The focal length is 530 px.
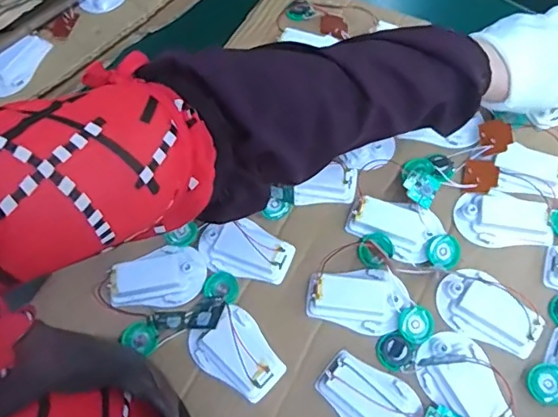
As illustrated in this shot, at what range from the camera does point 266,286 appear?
1.429 feet

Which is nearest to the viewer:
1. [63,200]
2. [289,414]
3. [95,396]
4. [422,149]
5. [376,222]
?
[63,200]

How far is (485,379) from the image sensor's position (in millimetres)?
376

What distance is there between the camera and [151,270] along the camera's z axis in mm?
436

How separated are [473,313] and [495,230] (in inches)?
2.96

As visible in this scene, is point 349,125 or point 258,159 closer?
point 258,159

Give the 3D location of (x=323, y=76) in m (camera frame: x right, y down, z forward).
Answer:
(0.028, -0.082, 0.327)

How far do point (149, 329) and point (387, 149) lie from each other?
0.254 meters

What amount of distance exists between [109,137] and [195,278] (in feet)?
0.672

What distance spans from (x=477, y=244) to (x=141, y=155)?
296mm

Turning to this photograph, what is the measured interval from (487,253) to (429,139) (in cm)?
12.0

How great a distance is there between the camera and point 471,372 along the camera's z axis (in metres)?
0.383

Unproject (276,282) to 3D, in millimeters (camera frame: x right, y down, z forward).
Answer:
(-2, 61, 435)

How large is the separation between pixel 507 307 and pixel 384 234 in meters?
0.110

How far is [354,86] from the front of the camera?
334 mm

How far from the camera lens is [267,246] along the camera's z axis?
0.434m

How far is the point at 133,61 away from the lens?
0.305 meters

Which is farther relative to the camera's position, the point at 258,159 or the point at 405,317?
the point at 405,317

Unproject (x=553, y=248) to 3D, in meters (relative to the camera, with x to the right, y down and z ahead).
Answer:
(0.225, 0.033, 0.424)

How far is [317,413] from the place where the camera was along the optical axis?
390 mm

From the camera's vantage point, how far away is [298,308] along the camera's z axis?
427 millimetres

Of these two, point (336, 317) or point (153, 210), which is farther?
point (336, 317)

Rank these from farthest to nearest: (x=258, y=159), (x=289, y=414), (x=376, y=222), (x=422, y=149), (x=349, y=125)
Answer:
(x=422, y=149) > (x=376, y=222) > (x=289, y=414) > (x=349, y=125) > (x=258, y=159)
